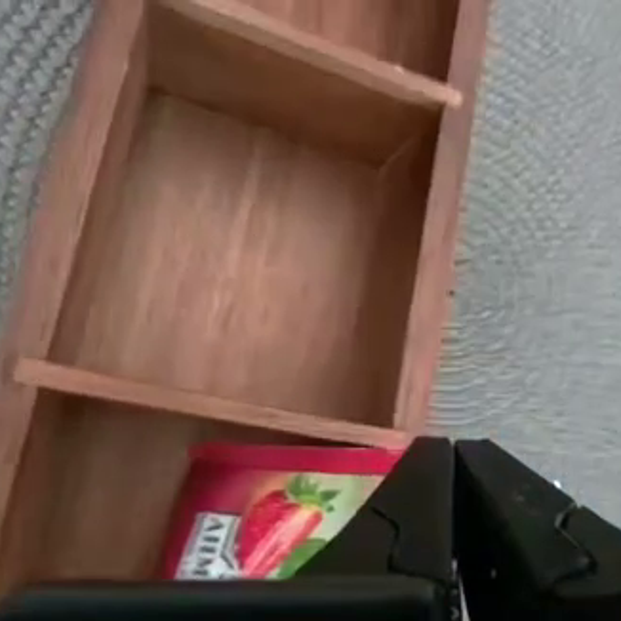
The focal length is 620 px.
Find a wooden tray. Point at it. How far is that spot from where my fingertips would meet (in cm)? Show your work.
Where the fingertips would meet: pixel (449, 453), depth ≈ 10.9 cm
Wooden tray: pixel (227, 313), depth ≈ 15.4 cm
Ahead = object depth − fingertip depth = 15.4 − 10.9 = 4.5 cm
Right of the fingertips ≈ -5.1 cm
Down from the fingertips ≈ -2.7 cm
Total distance = √(ahead² + right² + down²) = √(4.5² + (-5.1)² + (-2.7)²) = 7.3 cm
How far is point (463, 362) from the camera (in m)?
0.19
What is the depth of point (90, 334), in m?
0.14
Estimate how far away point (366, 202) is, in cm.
16.7
